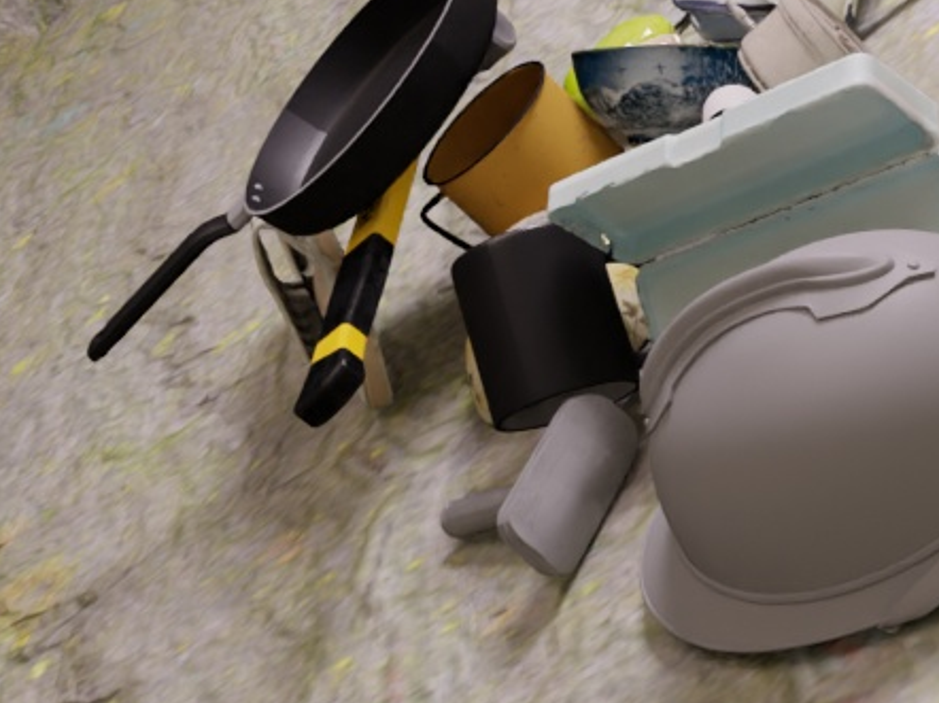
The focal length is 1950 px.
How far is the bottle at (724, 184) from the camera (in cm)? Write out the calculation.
Edges: (633, 247), (834, 164)
True size ≈ 11.9 cm
Size in pixels = √((834 − 633)² + (247 − 164)²) = 217 px
Distance from the camera = focal length × true size ÷ size in pixels = 1950 × 11.9 ÷ 217 = 106.9 cm
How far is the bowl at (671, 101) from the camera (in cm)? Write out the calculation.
Edges: (584, 102), (745, 70)
True size ≈ 10.0 cm
Size in pixels = √((745 − 584)² + (102 − 70)²) = 164 px
Distance from the camera = focal length × true size ÷ size in pixels = 1950 × 10.0 ÷ 164 = 118.9 cm
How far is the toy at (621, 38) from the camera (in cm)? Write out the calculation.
Edges: (569, 94), (663, 15)
True size ≈ 8.2 cm
Size in pixels = √((663 − 569)² + (94 − 15)²) = 123 px
Distance from the camera = focal length × true size ÷ size in pixels = 1950 × 8.2 ÷ 123 = 130.0 cm
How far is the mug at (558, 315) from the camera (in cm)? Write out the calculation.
Edges: (486, 240), (547, 425)
True size ≈ 10.1 cm
Size in pixels = √((547 − 486)² + (425 − 240)²) = 195 px
Distance from the camera = focal length × true size ÷ size in pixels = 1950 × 10.1 ÷ 195 = 101.0 cm
